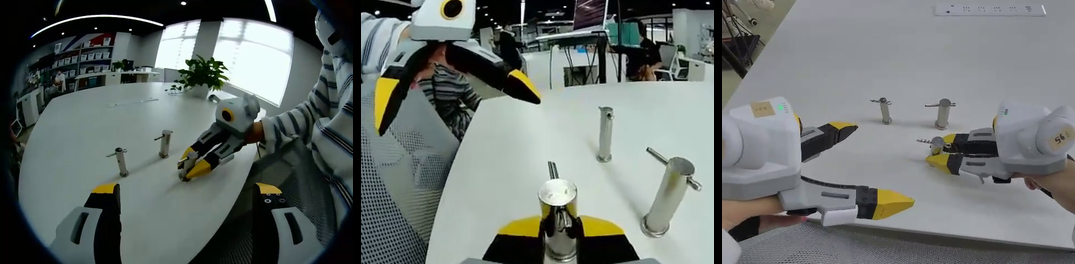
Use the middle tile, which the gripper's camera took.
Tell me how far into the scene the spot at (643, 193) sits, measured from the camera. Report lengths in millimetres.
152 millimetres
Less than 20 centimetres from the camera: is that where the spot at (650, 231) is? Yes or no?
Yes
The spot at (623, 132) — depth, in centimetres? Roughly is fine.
26 centimetres
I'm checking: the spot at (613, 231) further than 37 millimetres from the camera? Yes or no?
Yes
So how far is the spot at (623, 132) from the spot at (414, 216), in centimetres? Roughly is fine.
31 centimetres
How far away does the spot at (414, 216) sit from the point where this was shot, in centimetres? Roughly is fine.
16 centimetres
